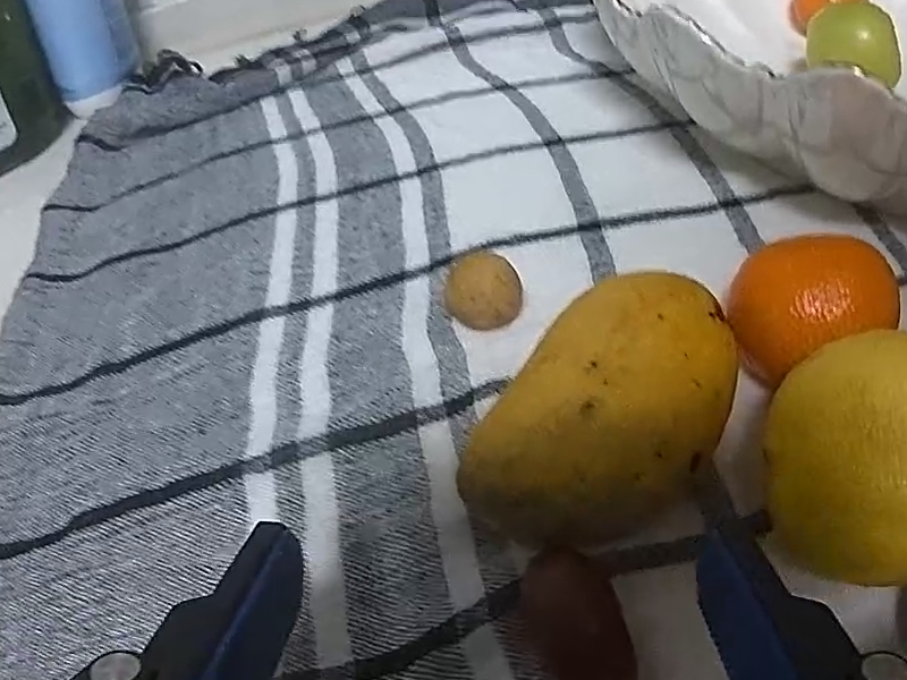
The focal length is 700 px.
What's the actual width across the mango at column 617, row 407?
4.5 centimetres

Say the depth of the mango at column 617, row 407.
That's 14.1 centimetres.

